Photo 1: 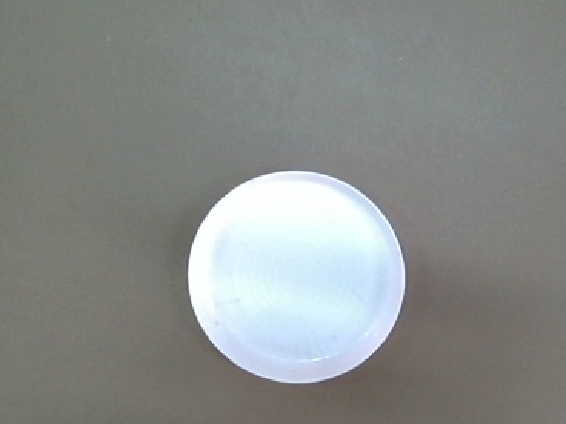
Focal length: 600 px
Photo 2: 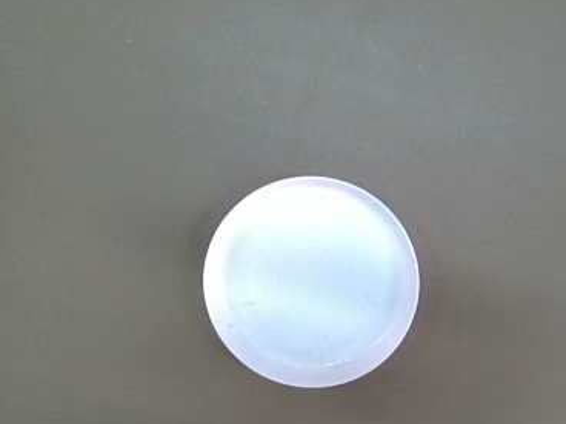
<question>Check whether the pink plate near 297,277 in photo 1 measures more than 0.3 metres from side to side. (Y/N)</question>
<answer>N</answer>
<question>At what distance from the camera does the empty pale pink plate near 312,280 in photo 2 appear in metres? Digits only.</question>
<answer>0.525</answer>
